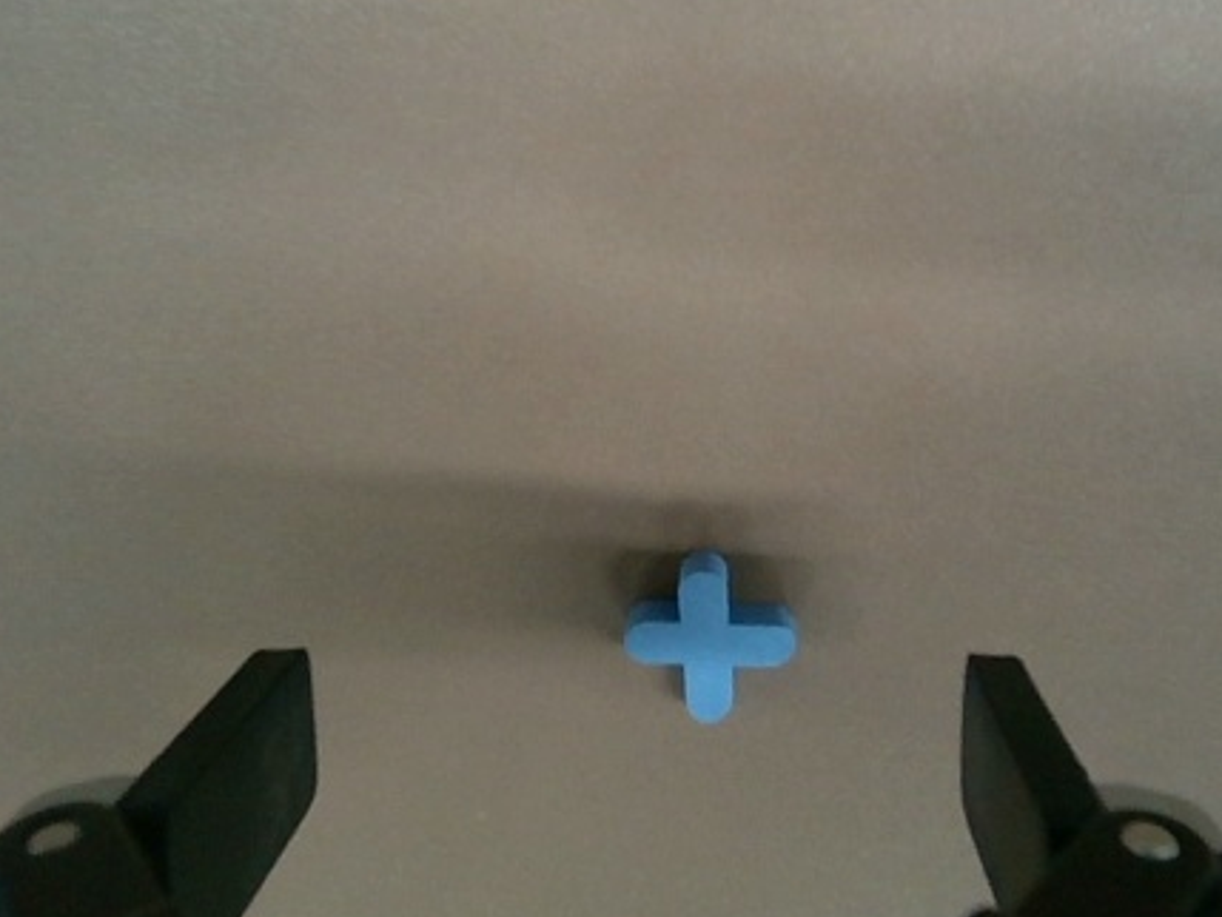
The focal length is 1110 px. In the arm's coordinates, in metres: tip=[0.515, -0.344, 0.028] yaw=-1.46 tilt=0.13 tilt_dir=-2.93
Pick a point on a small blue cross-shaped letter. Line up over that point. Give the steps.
Small blue cross-shaped letter: at (705, 636)
Going straight down, the gripper lands at: (645, 623)
Error right in the image ≈ 0.010 m
Error up in the image ≈ -0.003 m
Image right, in the arm's axes = (cos(yaw), sin(yaw)) = (cos(-1.46), sin(-1.46)) = (0.111, -0.994)
Image up, in the arm's axes = (-sin(yaw), cos(yaw)) = (0.994, 0.111)
Move = error right * image right + error up * image up = 0.010 * (0.111, -0.994) + (-0.003) * (0.994, 0.111) = (-0.002, -0.010) m
Target = tip + move = (0.515, -0.344) + (-0.002, -0.010) = (0.513, -0.354) m
Distance to move = sqrt((-0.002)^2 + (-0.010)^2) = 0.010 m
Lined up before moving (within 0.02 m)? 0.010 < 0.02, so yes
